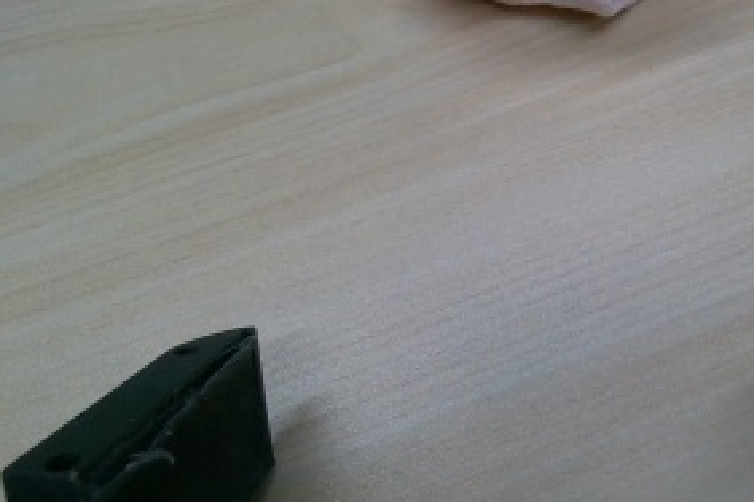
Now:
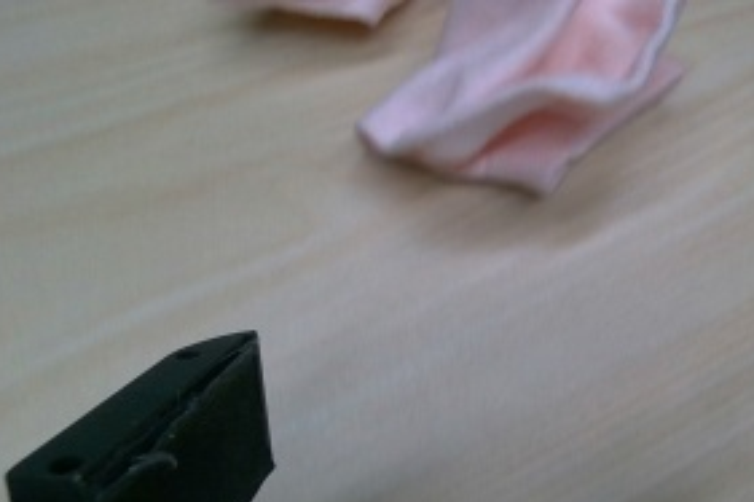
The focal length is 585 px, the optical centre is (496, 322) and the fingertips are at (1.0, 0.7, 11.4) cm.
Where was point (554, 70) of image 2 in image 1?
out of view
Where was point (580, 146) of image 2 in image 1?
out of view
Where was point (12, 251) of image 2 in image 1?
[61, 56]
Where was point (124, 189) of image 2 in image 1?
[175, 7]
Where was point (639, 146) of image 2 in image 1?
out of view
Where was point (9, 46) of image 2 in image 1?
out of view
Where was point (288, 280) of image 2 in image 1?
[328, 93]
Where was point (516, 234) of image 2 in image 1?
[572, 64]
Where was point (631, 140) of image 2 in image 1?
out of view
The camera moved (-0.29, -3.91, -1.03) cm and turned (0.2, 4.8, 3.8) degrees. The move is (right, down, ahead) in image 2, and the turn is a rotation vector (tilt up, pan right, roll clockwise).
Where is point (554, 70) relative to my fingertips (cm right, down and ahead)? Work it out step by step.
In image 1: out of view, so can't triangulate
Estimated depth ≈ 14.8 cm
Right of the camera = (x − centre x) × depth / focal length = (554 − 496) × 14.8 / 585 = 1.5 cm
Down from the camera = (y − centre y) × depth / focal length = (70 − 322) × 14.8 / 585 = -6.4 cm
Offset = (right, down, depth) − fingertips = (1.5, -6.4, 14.8) − (1.0, 0.7, 11.4) = (0.5, -7.1, 3.4) cm
Between the fingers? no
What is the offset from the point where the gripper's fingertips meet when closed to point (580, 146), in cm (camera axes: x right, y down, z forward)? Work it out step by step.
In image 1: out of view, so can't triangulate
Estimated depth ≈ 14.9 cm
Right of the camera = (x − centre x) × depth / focal length = (580 − 496) × 14.9 / 585 = 2.1 cm
Down from the camera = (y − centre y) × depth / focal length = (146 − 322) × 14.9 / 585 = -4.5 cm
Offset = (right, down, depth) − fingertips = (2.1, -4.5, 14.9) − (1.0, 0.7, 11.4) = (1.1, -5.2, 3.5) cm
Between the fingers? no
